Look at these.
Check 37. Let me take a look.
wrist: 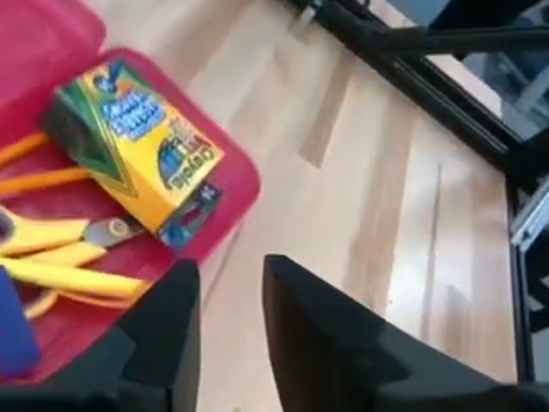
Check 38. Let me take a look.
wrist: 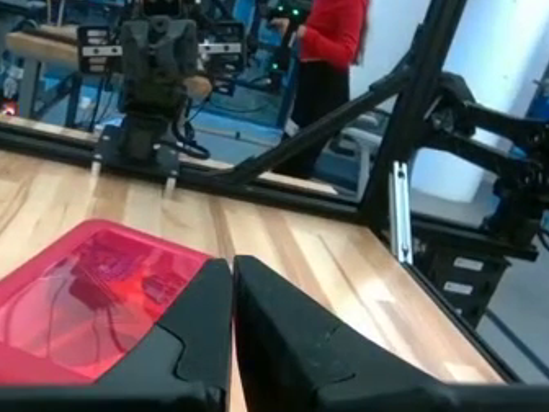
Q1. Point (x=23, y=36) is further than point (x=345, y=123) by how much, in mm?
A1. 990

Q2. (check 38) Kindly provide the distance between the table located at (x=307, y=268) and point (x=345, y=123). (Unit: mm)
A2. 245

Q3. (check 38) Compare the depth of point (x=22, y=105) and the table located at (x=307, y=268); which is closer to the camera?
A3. table located at (x=307, y=268)

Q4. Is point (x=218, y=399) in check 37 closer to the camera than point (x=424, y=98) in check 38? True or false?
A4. True.

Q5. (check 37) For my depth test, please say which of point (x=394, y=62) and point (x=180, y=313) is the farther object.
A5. point (x=394, y=62)

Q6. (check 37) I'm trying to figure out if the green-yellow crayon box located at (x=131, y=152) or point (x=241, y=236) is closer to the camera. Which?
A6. green-yellow crayon box located at (x=131, y=152)

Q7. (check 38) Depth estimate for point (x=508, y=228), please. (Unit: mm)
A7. 909

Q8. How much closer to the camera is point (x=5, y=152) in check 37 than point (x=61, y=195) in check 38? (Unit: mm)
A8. 325

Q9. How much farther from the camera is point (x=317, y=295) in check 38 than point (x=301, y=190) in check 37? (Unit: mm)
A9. 129

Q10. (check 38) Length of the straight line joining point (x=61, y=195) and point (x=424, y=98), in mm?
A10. 511

